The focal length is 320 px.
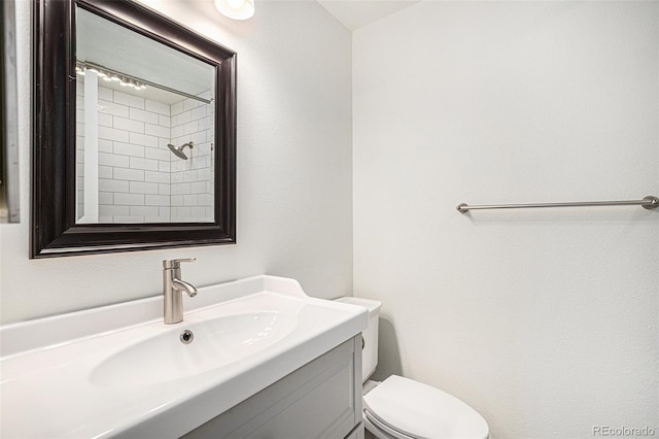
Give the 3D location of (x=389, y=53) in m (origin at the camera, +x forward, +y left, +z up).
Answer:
(1.73, -0.33, 0.90)

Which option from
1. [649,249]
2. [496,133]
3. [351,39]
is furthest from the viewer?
[351,39]

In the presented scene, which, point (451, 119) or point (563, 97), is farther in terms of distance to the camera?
point (451, 119)

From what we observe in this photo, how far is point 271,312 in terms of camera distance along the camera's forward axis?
98 centimetres

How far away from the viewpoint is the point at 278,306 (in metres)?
1.03

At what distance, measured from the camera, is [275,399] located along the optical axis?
648 millimetres

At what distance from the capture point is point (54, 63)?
0.75 m

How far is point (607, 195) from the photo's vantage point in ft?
3.98

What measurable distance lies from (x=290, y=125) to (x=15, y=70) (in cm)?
117

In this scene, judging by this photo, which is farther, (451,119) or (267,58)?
(451,119)

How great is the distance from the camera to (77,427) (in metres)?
0.43

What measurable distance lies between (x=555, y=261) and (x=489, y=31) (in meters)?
1.06

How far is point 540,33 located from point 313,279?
1459 millimetres

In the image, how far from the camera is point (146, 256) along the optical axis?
3.05ft

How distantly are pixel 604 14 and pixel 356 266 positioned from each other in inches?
60.0

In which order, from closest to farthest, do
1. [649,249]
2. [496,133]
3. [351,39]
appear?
[649,249] → [496,133] → [351,39]

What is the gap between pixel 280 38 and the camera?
54.0 inches

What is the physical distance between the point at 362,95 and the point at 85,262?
154 centimetres

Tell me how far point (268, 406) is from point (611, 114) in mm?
1529

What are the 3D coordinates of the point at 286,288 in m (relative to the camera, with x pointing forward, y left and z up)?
(1.18, 0.16, -0.25)

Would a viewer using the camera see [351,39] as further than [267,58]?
Yes

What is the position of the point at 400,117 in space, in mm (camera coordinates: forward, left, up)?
(1696, -376, 540)

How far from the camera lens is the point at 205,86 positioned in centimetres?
109
